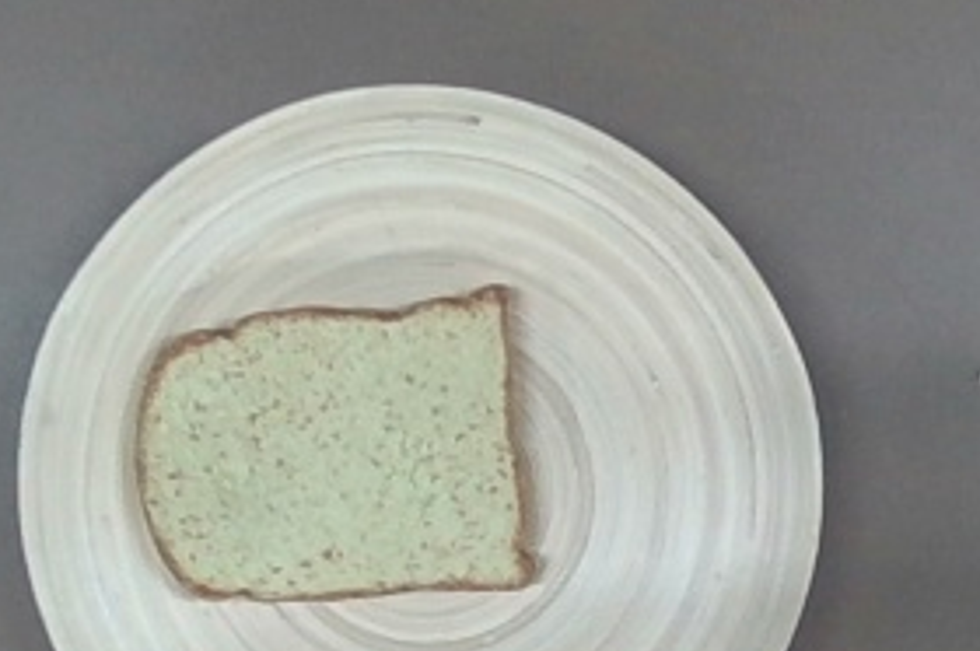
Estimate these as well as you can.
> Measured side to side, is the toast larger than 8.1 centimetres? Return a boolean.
True
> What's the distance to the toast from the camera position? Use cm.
Approximately 51.2 centimetres
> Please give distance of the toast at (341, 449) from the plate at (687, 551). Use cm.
Approximately 14.0 centimetres
